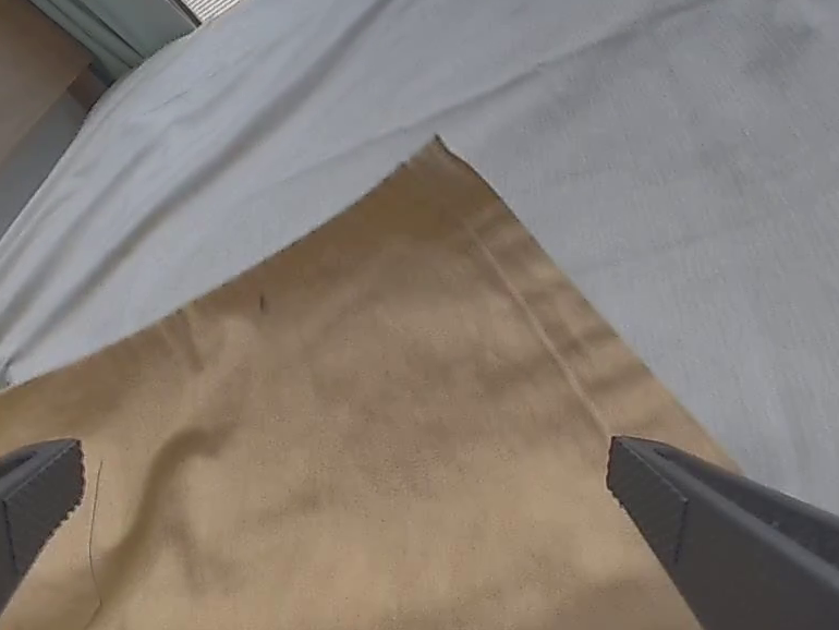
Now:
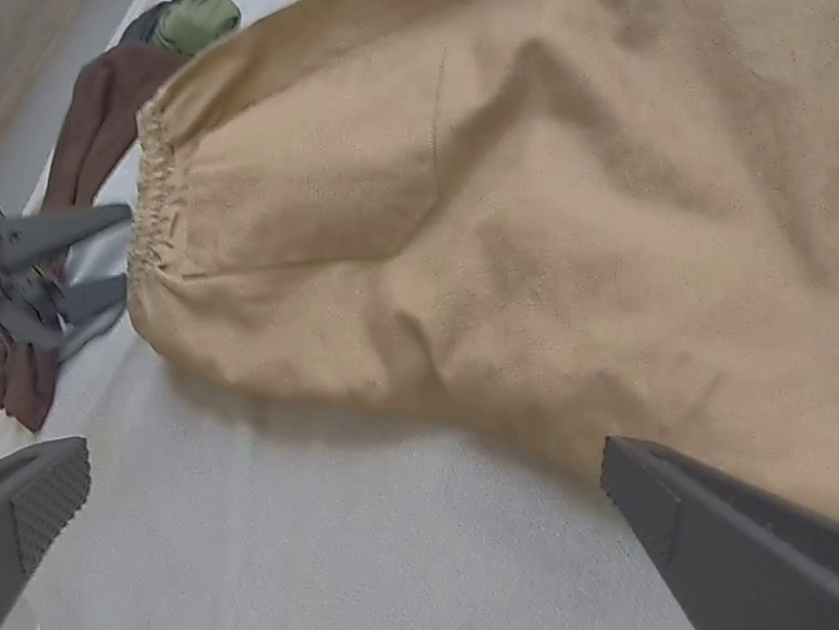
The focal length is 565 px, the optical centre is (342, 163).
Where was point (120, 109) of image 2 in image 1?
out of view
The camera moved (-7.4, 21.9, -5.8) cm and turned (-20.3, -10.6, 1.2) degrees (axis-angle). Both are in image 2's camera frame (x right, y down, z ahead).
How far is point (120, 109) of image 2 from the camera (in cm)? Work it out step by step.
Same point in image 1: out of view, so can't triangulate
Estimated depth ≈ 56.6 cm
